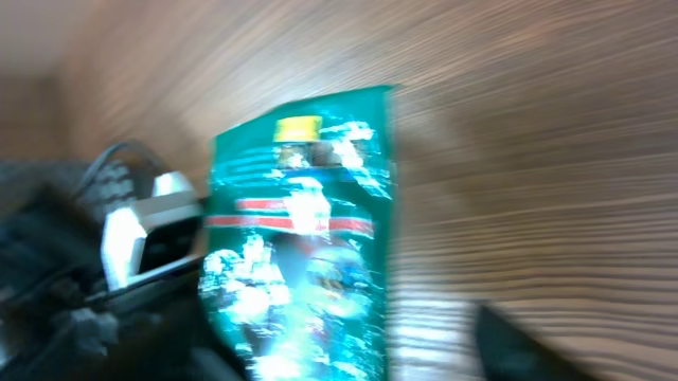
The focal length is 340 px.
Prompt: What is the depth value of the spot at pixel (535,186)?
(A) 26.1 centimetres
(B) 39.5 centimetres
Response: (A) 26.1 centimetres

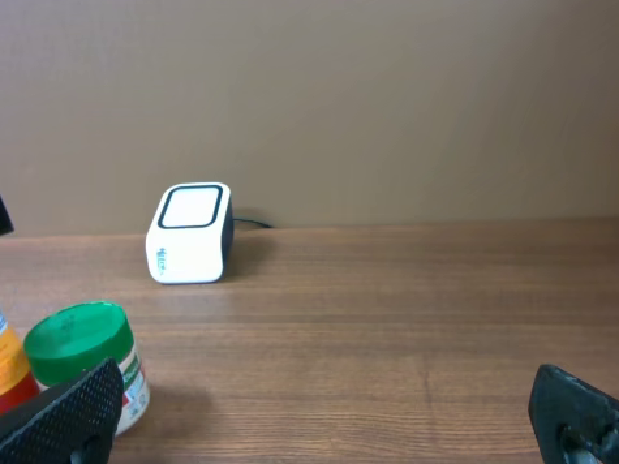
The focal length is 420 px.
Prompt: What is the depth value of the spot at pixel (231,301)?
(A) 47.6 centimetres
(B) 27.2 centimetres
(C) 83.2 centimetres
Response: (A) 47.6 centimetres

